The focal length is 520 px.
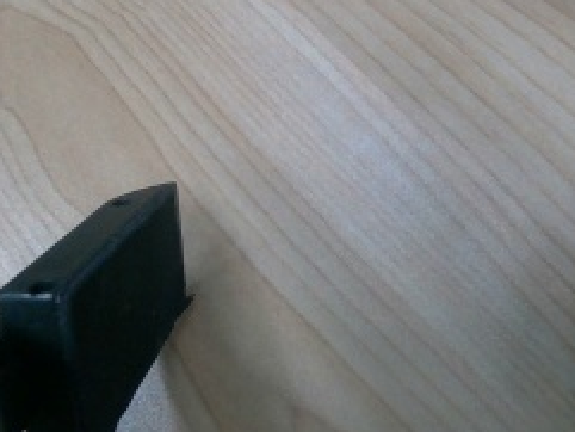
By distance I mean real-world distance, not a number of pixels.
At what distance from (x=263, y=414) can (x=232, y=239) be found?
0.111 ft

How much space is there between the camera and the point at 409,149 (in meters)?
0.11

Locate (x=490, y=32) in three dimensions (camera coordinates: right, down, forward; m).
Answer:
(0.051, -0.046, 0.124)

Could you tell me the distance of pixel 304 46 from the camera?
0.418 ft

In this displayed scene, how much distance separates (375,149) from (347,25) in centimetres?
3.8

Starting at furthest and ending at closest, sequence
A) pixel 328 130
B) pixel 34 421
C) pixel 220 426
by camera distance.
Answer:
pixel 328 130 → pixel 220 426 → pixel 34 421

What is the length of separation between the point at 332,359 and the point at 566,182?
6.2 cm

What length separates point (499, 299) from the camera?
97 mm

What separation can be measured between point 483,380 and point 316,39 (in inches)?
3.44

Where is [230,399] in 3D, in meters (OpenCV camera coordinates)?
(-0.010, 0.032, 0.095)

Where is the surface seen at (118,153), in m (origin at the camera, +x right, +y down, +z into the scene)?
(-0.037, -0.014, 0.119)

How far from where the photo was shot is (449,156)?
110 millimetres

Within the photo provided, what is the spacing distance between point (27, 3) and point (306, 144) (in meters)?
0.09

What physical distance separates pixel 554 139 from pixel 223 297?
7.9 centimetres

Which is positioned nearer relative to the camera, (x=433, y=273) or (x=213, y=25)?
(x=433, y=273)

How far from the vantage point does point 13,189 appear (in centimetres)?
11.8

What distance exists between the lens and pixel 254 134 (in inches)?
4.64

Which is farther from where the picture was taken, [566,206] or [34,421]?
[566,206]

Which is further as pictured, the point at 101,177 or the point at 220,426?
the point at 101,177

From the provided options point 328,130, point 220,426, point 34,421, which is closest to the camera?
point 34,421

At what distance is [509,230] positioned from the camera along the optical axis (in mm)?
102

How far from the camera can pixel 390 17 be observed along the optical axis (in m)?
0.13

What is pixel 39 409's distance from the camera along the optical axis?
0.07 metres
